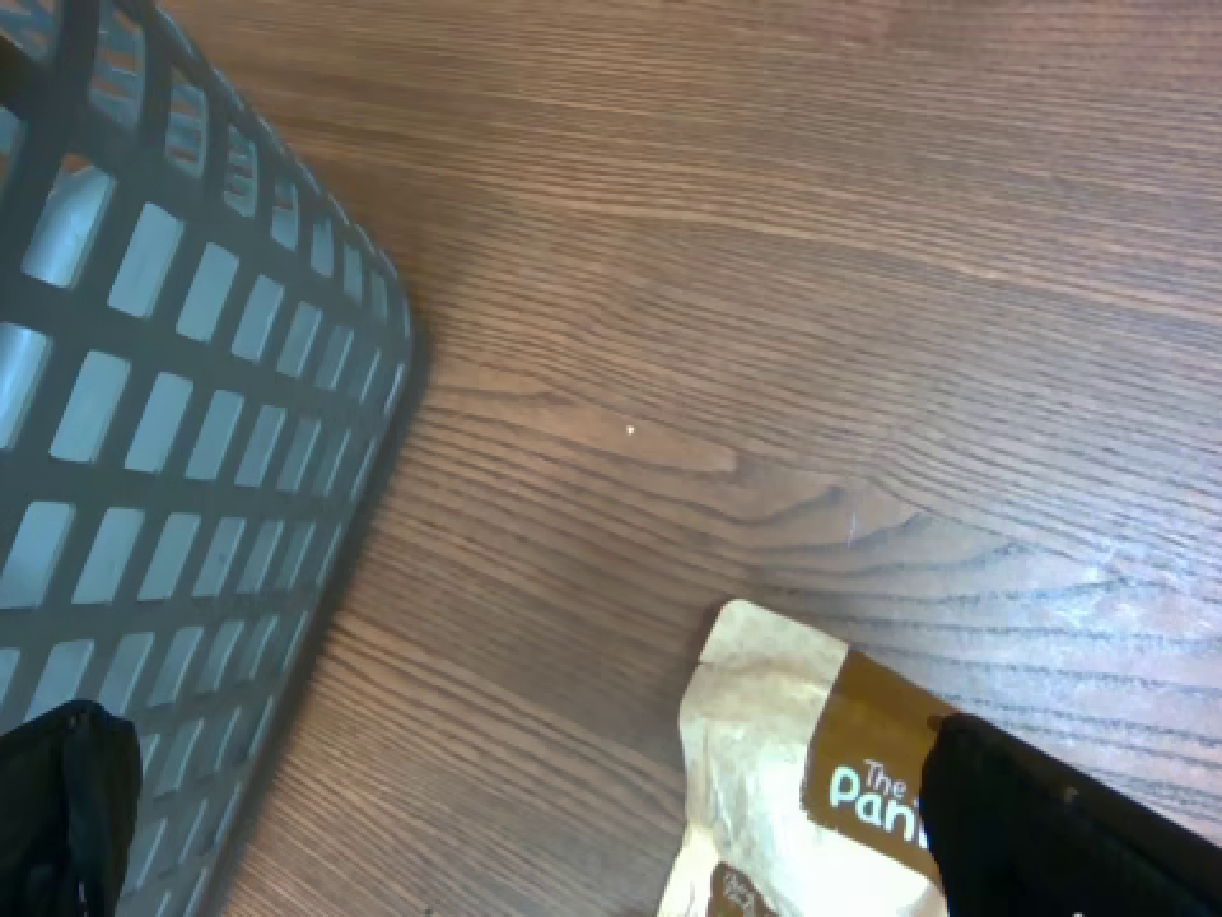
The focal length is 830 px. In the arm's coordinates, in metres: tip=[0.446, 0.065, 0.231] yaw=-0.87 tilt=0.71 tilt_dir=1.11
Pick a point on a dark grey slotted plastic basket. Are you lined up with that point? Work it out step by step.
Dark grey slotted plastic basket: pixel (64, 342)
Spot straight below the gripper: (707, 660)
Offset right in the image ≈ -0.112 m
Offset up in the image ≈ 0.071 m
Image right, in the arm's axes = (cos(yaw), sin(yaw)) = (cos(-0.87), sin(-0.87)) = (0.645, -0.764)
Image up, in the arm's axes = (-sin(yaw), cos(yaw)) = (0.764, 0.645)
Move = offset right * image right + offset up * image up = -0.112 * (0.645, -0.764) + 0.071 * (0.764, 0.645) = (-0.018, 0.131) m
Goal = tip + move = (0.446, 0.065) + (-0.018, 0.131) = (0.428, 0.196) m
Distance to move = sqrt((-0.018)^2 + 0.131^2) = 0.132 m
Lined up (within 0.02 m)? 0.132 >= 0.02, so no
